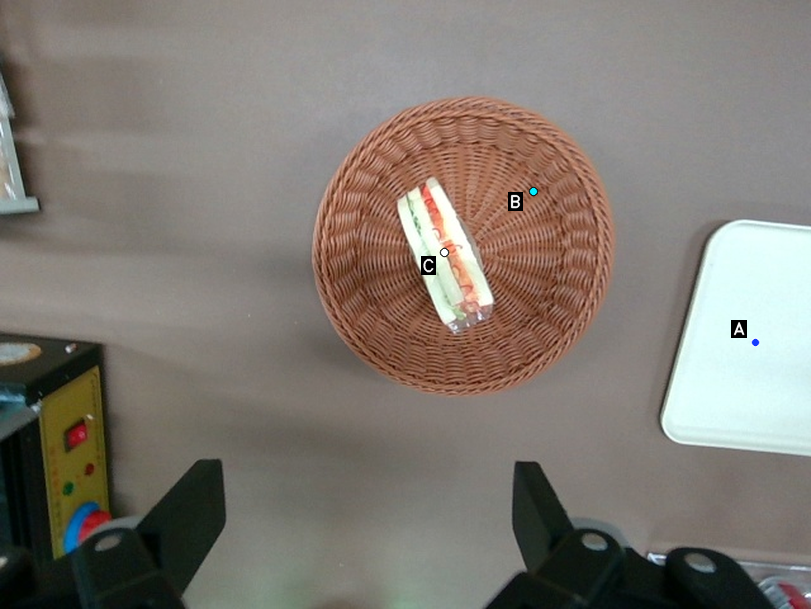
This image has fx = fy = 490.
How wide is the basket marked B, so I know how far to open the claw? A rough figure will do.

11 in

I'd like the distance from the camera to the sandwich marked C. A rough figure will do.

Estimated at 17 in.

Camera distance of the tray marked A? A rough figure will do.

Around 22 in.

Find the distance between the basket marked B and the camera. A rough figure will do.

Depth: 20 in.

